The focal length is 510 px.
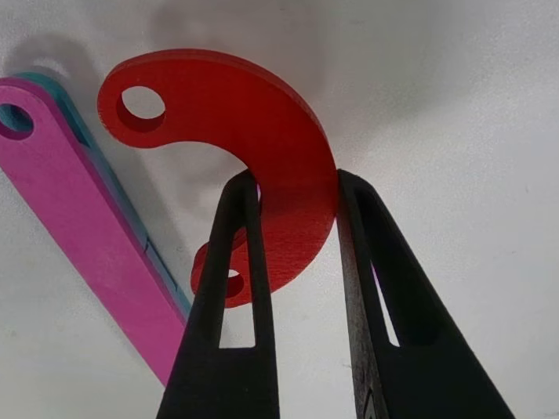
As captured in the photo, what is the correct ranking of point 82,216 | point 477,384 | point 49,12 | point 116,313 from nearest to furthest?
point 477,384
point 49,12
point 82,216
point 116,313

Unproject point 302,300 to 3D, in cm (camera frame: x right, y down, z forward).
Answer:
(0.8, 3.2, 18.0)

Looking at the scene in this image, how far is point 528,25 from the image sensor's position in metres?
0.12

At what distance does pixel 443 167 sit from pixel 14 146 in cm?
11.5

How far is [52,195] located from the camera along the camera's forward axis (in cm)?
12.7

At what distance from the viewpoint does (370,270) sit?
0.311 feet

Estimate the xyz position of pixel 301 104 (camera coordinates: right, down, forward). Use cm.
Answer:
(0.5, -2.3, 11.0)

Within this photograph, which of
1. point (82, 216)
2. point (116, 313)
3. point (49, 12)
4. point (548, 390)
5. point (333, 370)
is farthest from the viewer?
point (548, 390)

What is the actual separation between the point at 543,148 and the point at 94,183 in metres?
0.12

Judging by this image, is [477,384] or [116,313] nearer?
[477,384]

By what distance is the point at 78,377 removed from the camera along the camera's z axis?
0.20 m

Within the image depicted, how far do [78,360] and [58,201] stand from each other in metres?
0.09

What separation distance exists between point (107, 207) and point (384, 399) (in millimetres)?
89

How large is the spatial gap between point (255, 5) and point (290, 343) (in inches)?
5.02

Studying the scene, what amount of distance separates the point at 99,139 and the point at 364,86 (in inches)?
2.79

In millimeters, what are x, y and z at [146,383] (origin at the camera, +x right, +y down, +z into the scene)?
(-55, 71, 205)

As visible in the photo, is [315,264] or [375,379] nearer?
[375,379]

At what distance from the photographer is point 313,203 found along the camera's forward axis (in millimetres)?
125

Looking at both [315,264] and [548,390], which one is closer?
[315,264]

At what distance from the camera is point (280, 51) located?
0.12 m

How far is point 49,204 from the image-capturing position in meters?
0.13

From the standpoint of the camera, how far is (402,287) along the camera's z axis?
0.313 ft

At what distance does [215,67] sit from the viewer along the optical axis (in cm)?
10.3
